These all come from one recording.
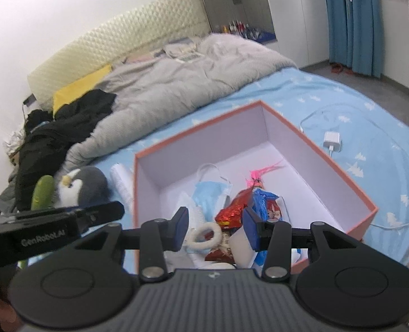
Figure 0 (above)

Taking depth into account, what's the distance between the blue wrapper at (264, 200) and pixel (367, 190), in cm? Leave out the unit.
21.3
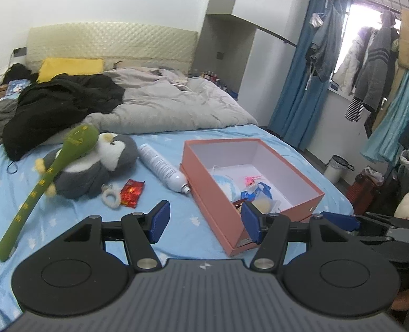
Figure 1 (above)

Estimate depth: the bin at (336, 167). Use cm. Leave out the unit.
182.3
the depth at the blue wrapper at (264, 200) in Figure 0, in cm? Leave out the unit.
32.0
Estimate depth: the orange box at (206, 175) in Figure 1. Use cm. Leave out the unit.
48.1
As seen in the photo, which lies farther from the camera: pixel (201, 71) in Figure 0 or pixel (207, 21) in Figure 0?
pixel (207, 21) in Figure 0
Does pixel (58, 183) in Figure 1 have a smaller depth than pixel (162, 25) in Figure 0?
Yep
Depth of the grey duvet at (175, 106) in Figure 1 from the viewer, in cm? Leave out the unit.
84.8
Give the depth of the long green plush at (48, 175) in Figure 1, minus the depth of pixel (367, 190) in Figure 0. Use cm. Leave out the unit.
5.2
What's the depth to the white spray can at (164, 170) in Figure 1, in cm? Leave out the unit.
57.0
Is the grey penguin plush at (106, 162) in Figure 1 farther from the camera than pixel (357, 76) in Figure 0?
Nope
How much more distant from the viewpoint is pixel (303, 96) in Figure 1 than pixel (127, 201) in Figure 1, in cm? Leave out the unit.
160.0
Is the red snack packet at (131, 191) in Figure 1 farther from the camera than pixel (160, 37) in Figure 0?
Nope
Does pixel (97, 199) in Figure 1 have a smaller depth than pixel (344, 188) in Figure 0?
Nope
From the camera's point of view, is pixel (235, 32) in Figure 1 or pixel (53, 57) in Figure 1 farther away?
pixel (235, 32) in Figure 1
